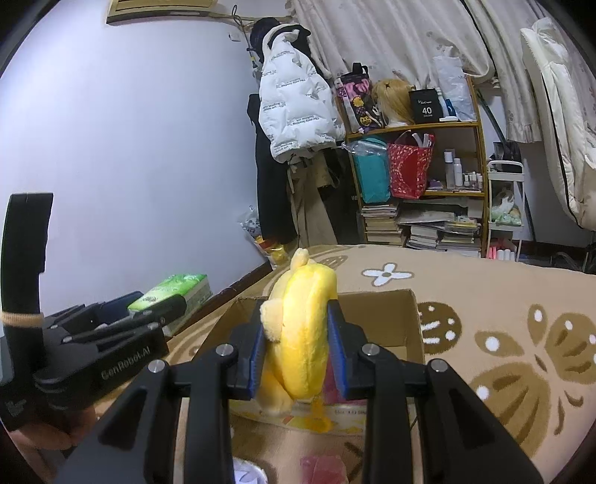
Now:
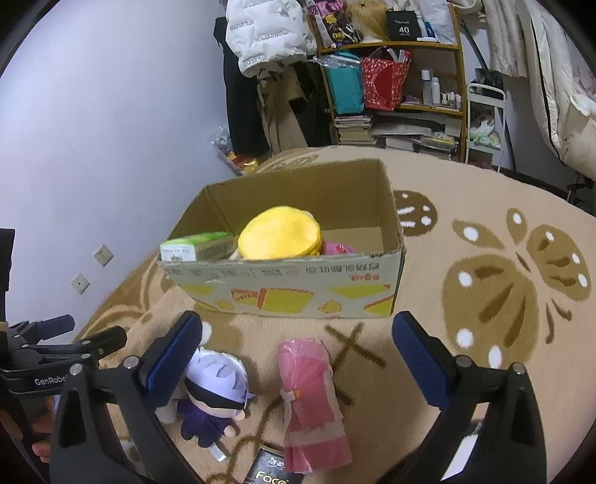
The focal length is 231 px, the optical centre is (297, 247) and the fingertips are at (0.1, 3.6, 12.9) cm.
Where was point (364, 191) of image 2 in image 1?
[394, 317]
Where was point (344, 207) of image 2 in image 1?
[372, 329]
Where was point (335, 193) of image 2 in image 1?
[366, 318]
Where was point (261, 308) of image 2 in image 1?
[286, 424]
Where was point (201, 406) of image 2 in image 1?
out of view
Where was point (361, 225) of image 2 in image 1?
[388, 345]
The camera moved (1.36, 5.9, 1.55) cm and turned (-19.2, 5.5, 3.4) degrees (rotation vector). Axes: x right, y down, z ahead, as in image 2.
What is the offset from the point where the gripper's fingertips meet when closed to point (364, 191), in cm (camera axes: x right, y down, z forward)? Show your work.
In image 1: (394, 317)
Lens distortion: too large to triangulate
Depth by eye ≈ 27.4 cm
Right of the camera ≈ 8.4 cm
Down from the camera ≈ -6.9 cm
From the fingertips = (right, down, depth) - fingertips = (8.4, -6.9, 27.4) - (0.1, 3.6, 12.9) = (8.3, -10.5, 14.5) cm
Is that point where the fingertips would close? no
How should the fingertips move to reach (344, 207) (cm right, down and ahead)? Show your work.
In image 1: (372, 329)
Lens distortion: too large to triangulate
Depth by eye ≈ 29.8 cm
Right of the camera ≈ 6.2 cm
Down from the camera ≈ -5.3 cm
From the fingertips = (right, down, depth) - fingertips = (6.2, -5.3, 29.8) - (0.1, 3.6, 12.9) = (6.1, -8.9, 16.9) cm
Is that point where the fingertips would close? no
